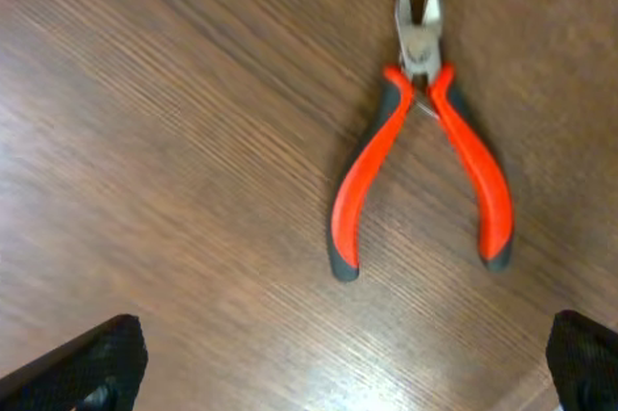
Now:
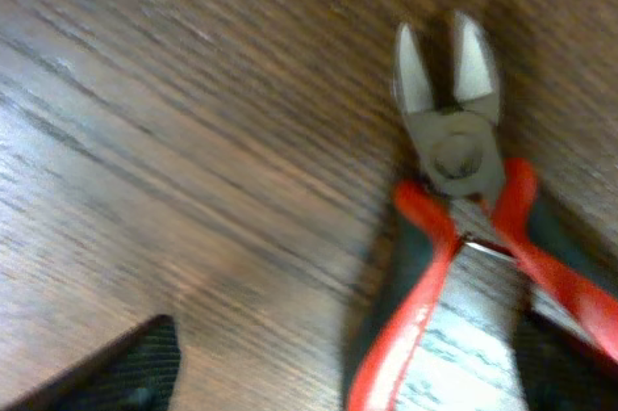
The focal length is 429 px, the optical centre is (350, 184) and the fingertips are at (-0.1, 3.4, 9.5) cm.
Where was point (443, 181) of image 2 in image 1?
[410, 63]
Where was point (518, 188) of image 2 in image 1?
[445, 74]
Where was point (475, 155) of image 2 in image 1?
[427, 51]
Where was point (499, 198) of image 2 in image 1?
[437, 73]
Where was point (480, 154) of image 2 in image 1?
[430, 51]
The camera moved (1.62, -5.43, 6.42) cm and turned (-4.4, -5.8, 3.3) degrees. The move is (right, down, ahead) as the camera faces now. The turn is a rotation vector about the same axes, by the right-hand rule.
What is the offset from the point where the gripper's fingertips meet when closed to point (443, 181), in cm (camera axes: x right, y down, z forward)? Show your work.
In image 1: (410, 63)
Lens distortion: small
Corrected for the turn = (410, 63) rotated by (4.4, 5.8, -3.3) degrees = (449, 19)
Disparity in y = 19 - 181 = -162 px
Pixels from centre = 19 - 184 = -165 px
Depth = (focal length × move down - pixels from centre × move ahead) / disparity = (429 × (-5.43) - (-165) × 6.42) / (-162) = (-2329.47 - (-1059.3)) / (-162) = -1270.17 / (-162) = 7.8 cm
Right of the camera = (x - centre x) × depth / focal length = (443 - 350) × 7.8 / 429 = 1.7 cm
Down from the camera = (y - centre y) × depth / focal length = (181 - 184) × 7.8 / 429 = -0.1 cm
Offset = (right, down, depth) - fingertips = (1.7, -0.1, 7.8) - (-0.1, 3.4, 9.5) = (1.8, -3.5, -1.7) cm
Would the fingertips close on that exact spot? no
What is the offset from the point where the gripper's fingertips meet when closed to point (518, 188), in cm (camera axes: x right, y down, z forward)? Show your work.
In image 1: (445, 74)
Lens distortion: small
Corrected for the turn = (445, 74) rotated by (4.4, 5.8, -3.3) degrees = (487, 28)
Disparity in y = 28 - 188 = -160 px
Pixels from centre = 28 - 184 = -156 px
Depth = (focal length × move down - pixels from centre × move ahead) / disparity = (429 × (-5.43) - (-156) × 6.42) / (-160) = (-2329.47 - (-1001.52)) / (-160) = -1327.95 / (-160) = 8.3 cm
Right of the camera = (x - centre x) × depth / focal length = (518 - 350) × 8.3 / 429 = 3.3 cm
Down from the camera = (y - centre y) × depth / focal length = (188 - 184) × 8.3 / 429 = 0.1 cm
Offset = (right, down, depth) - fingertips = (3.3, 0.1, 8.3) - (-0.1, 3.4, 9.5) = (3.4, -3.3, -1.2) cm
Would the fingertips close on that exact spot? no
